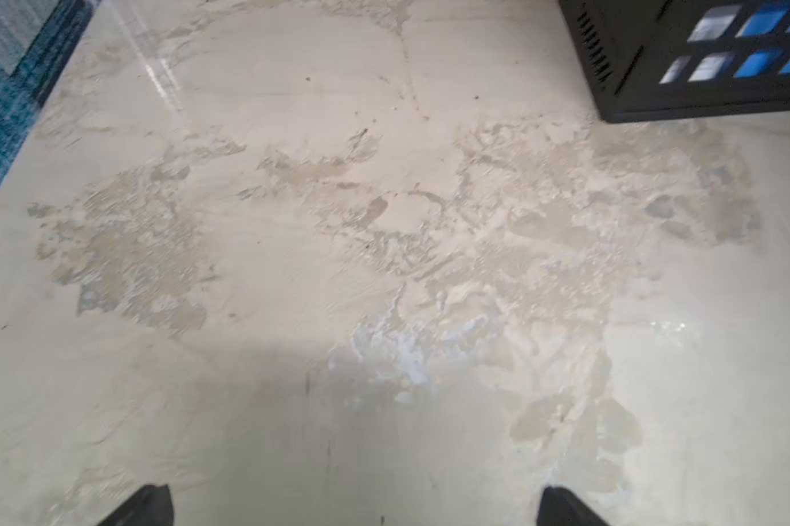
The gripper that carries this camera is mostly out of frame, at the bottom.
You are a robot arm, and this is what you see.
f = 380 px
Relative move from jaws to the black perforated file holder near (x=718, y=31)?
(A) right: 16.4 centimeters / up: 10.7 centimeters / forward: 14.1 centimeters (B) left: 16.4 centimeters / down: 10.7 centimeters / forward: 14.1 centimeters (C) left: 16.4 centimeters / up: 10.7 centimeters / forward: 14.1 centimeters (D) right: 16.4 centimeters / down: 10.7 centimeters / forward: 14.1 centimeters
(A)
